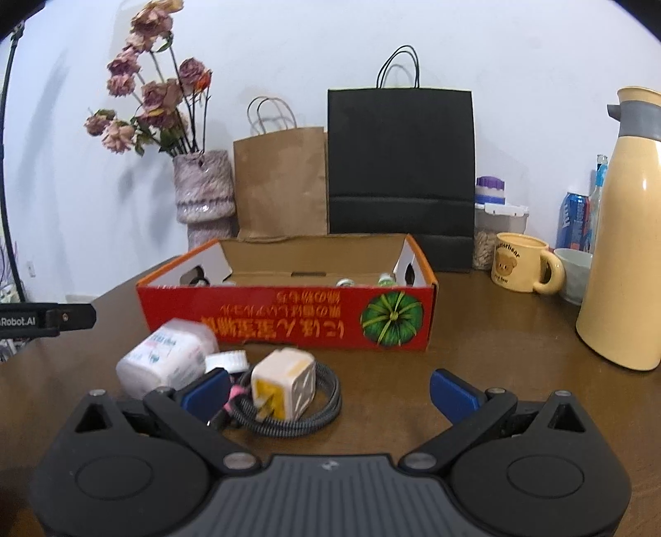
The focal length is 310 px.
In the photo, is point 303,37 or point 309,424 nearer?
point 309,424

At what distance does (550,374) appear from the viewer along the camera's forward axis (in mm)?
245

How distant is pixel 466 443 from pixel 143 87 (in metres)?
0.666

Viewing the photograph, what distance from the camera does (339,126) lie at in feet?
1.574

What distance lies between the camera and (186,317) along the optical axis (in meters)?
0.321

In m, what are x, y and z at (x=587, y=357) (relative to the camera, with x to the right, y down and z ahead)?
(0.294, 0.068, 0.257)

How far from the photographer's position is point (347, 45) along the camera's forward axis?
493 millimetres

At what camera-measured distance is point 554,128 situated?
1.536 feet

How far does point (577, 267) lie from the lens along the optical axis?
352 mm

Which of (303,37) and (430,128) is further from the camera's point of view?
(303,37)

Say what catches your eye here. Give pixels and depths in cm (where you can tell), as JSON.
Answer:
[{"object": "tall cream thermos jug", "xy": [623, 231]}, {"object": "brown table", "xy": [496, 331], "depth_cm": 33.0}, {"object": "white charger plug", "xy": [289, 383], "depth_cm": 20.5}, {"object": "yellow bear mug", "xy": [520, 267], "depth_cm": 42.2}, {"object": "red cardboard box", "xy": [289, 318], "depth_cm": 30.4}]

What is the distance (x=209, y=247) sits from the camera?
1.614 ft

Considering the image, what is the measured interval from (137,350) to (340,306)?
198mm

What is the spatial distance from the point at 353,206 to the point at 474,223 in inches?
8.63

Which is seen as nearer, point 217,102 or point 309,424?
point 309,424

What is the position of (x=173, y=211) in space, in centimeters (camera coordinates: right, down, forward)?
(-43.0, -23.5, 73.3)

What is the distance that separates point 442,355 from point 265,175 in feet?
1.627

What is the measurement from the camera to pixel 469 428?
6.7 centimetres
